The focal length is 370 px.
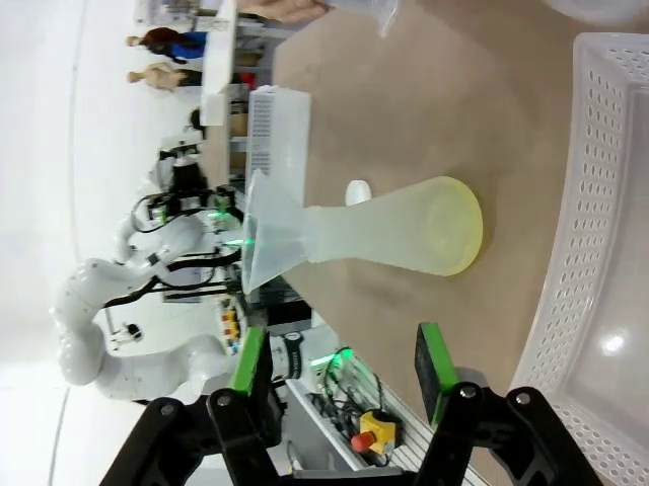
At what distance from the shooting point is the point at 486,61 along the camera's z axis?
0.310 meters

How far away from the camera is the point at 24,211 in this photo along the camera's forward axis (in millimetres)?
3307

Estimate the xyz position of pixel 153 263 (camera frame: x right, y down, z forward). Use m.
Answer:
(-0.388, 0.034, 0.754)

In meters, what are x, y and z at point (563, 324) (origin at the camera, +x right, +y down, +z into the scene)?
(0.172, 0.056, 0.225)

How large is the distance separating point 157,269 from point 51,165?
4.031 metres

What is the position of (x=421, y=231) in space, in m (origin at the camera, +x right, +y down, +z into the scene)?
(0.084, -0.015, 0.320)

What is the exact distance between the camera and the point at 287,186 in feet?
2.438

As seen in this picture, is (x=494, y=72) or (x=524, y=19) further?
(x=494, y=72)

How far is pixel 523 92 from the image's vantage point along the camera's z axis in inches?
10.94

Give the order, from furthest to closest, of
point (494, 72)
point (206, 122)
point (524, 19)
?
1. point (206, 122)
2. point (494, 72)
3. point (524, 19)

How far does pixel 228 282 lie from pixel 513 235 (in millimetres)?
2162

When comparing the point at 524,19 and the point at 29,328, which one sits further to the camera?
the point at 29,328

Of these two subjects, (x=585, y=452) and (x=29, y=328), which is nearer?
(x=585, y=452)

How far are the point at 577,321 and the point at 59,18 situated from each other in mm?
5117

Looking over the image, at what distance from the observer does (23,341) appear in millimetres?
3315

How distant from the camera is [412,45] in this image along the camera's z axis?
1.338ft

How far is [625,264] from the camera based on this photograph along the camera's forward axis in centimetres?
21.0

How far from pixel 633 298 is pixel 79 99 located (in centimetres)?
478.4

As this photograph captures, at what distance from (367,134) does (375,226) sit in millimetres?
261

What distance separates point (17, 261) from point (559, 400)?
510.4 centimetres

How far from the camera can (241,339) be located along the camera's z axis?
82.00 inches

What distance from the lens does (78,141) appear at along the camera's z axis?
3.477 meters

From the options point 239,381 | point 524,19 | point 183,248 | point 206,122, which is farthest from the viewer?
point 206,122
